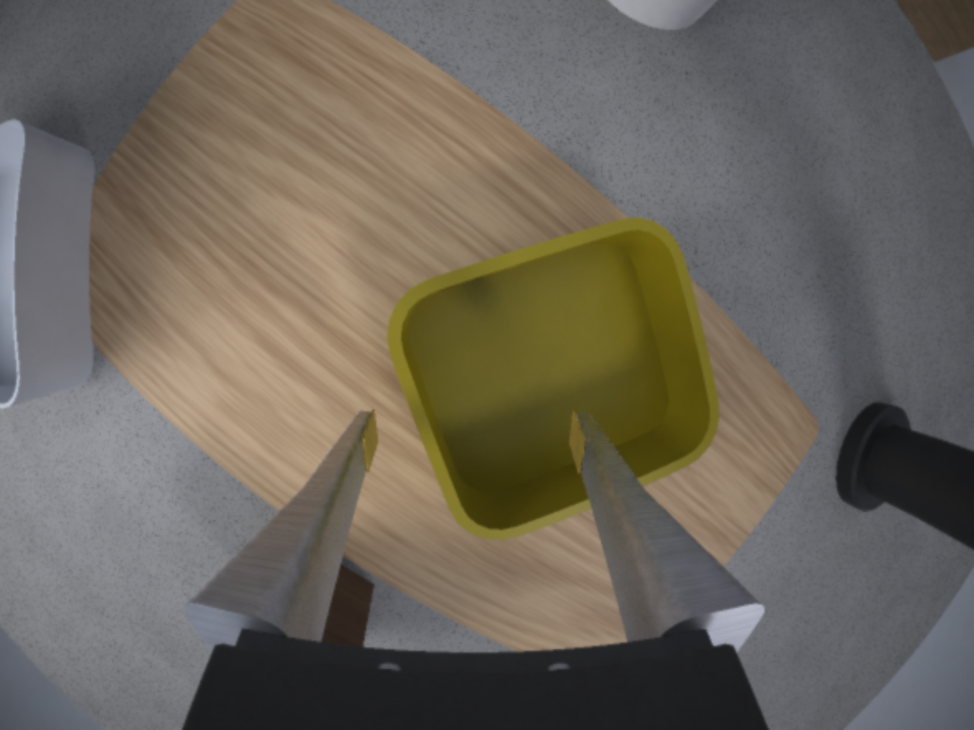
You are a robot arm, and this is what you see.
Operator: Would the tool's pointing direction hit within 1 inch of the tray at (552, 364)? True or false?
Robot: false
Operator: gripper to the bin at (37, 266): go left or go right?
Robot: left
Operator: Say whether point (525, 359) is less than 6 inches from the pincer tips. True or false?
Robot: true
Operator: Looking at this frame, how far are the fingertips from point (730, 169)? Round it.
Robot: 9 inches
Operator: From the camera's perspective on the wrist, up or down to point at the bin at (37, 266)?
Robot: up
